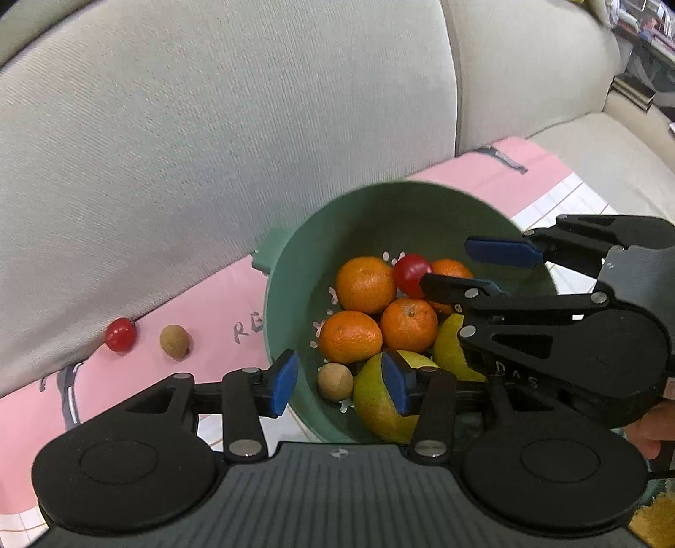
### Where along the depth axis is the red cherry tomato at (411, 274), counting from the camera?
21.6 centimeters

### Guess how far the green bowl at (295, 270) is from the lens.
20.5 centimeters

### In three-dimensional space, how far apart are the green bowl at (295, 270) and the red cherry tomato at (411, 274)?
7.9 centimeters

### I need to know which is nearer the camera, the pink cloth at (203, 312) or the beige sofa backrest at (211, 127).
The beige sofa backrest

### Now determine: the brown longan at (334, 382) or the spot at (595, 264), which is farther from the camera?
The brown longan at (334, 382)

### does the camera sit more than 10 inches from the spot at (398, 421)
No

